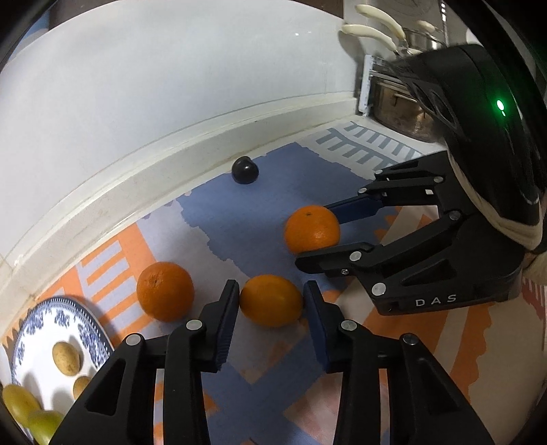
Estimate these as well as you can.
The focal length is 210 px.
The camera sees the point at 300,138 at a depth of 30.2 cm.
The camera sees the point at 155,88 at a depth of 15.5 cm.
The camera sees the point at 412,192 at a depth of 12.0 cm.
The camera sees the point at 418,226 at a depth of 18.0 cm.
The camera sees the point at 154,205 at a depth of 20.6 cm.
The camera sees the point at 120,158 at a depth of 17.2 cm.
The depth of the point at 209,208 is 19.9 cm.
